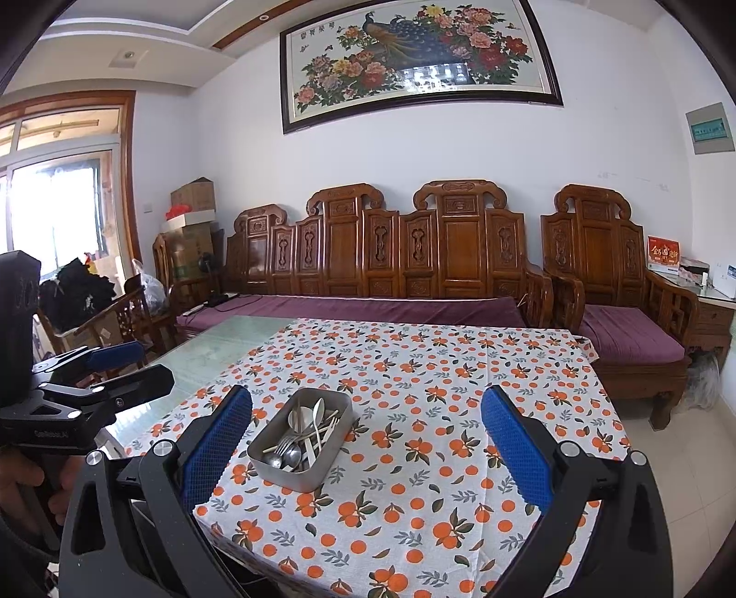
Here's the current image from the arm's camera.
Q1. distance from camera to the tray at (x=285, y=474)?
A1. about 0.36 metres

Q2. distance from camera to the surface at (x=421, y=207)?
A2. about 1.51 metres

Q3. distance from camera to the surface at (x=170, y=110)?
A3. about 1.69 metres

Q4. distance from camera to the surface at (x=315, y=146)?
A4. about 1.64 metres

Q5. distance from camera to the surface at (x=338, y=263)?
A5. about 1.74 metres

